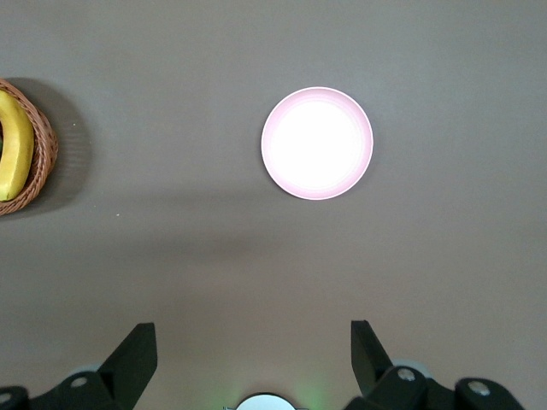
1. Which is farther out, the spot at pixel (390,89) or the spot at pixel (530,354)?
spot at pixel (530,354)
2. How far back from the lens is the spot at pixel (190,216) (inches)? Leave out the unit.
25.0
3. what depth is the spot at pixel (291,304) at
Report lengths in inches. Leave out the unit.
26.1
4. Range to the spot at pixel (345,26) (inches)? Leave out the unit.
22.2
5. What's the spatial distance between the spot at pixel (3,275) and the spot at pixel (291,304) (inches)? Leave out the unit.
23.1
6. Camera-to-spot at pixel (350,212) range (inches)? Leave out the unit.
24.6
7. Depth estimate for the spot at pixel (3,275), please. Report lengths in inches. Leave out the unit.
26.2
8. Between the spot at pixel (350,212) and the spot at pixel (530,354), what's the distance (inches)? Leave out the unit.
18.8
